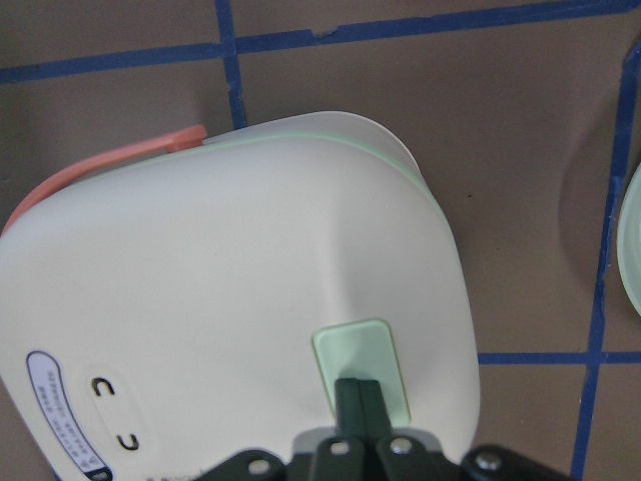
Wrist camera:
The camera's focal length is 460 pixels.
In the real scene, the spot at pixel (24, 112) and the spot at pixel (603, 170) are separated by 0.397m, point to point.
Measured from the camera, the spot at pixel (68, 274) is 0.157m away.
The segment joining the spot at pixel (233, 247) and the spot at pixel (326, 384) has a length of 0.056m.
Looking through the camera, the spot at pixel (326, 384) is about 0.155m away.
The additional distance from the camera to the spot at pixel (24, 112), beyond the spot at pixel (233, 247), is 0.184m.
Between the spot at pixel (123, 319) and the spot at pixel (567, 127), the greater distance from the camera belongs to the spot at pixel (567, 127).
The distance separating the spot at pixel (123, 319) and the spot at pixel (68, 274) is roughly 0.024m.
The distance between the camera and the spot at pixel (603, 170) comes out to 0.295m.
